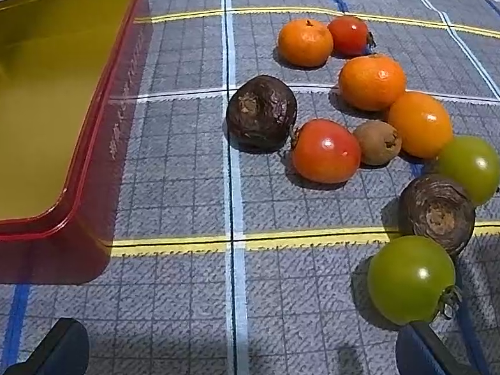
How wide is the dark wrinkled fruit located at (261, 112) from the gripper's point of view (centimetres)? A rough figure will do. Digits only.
4
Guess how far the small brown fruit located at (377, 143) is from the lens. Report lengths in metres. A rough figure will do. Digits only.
0.19
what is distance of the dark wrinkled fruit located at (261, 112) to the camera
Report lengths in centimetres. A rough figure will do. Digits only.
20
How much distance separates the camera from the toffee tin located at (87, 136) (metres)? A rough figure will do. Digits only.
0.16
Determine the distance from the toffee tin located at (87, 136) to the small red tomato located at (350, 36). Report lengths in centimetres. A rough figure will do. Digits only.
19
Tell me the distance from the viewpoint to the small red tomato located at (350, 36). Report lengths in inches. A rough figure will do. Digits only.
10
